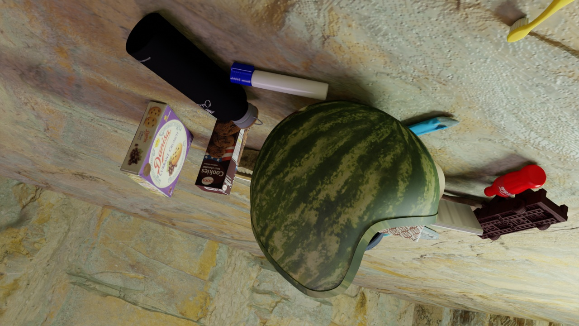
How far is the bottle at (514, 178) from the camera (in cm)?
67.4
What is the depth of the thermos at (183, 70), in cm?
58.5
